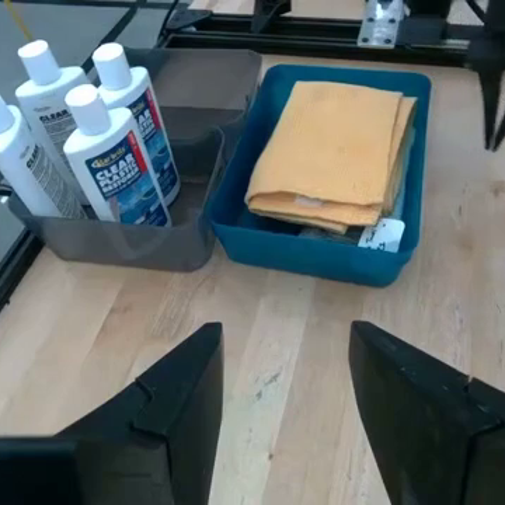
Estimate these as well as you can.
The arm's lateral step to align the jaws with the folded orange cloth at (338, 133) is 0.087 metres to the right.
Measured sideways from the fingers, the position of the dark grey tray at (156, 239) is 0.089 metres to the left.
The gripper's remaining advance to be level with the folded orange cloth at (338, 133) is 0.376 metres.
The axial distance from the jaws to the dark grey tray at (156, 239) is 0.301 metres.
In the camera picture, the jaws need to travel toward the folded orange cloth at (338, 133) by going up.
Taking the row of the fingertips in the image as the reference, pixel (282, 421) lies below it.
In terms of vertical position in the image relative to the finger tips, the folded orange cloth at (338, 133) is further up.
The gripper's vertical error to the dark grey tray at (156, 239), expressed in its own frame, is 0.072 metres down.
